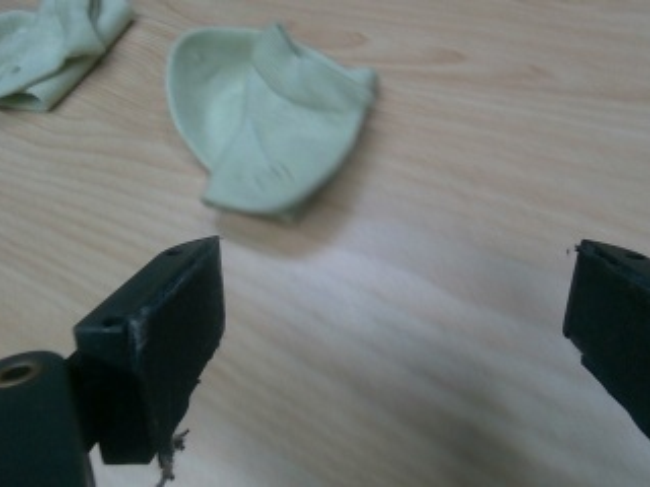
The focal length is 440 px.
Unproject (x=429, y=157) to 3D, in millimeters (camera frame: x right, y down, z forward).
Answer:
(42, -34, 173)

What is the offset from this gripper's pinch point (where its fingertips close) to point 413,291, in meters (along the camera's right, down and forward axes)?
(0.014, 0.009, 0.034)

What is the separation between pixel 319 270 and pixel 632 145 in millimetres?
127

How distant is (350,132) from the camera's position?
0.17m

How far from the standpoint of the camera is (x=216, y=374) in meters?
0.14

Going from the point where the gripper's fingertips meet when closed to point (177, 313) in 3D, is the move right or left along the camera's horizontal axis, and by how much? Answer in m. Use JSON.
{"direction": "left", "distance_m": 0.040}

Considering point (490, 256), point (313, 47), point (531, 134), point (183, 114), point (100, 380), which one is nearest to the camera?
point (100, 380)

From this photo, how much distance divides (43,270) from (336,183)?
120 millimetres

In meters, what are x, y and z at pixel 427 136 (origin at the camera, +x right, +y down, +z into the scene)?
(0.042, -0.044, 0.179)

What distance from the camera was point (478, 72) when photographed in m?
0.19

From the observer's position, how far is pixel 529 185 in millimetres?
159

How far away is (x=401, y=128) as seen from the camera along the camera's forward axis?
0.602ft

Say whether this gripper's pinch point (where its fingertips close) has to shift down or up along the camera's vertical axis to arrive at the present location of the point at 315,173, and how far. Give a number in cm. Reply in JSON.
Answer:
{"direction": "up", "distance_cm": 3.3}

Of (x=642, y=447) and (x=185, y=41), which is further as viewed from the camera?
(x=185, y=41)

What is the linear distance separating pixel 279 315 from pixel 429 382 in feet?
0.17

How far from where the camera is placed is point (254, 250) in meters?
0.17

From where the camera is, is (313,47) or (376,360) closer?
(376,360)

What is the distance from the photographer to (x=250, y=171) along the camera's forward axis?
17.4 centimetres

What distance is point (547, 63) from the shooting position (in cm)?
18.8

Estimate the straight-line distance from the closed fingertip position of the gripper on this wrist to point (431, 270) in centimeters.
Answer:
4.2

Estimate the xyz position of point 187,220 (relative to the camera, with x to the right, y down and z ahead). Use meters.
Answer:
(-0.054, -0.009, 0.179)

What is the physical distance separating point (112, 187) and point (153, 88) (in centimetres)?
6.3

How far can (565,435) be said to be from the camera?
117 millimetres

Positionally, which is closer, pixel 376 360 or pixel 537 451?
pixel 537 451

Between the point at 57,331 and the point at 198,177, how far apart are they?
78 millimetres

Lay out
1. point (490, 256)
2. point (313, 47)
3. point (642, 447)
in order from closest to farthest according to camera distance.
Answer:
point (642, 447) < point (490, 256) < point (313, 47)
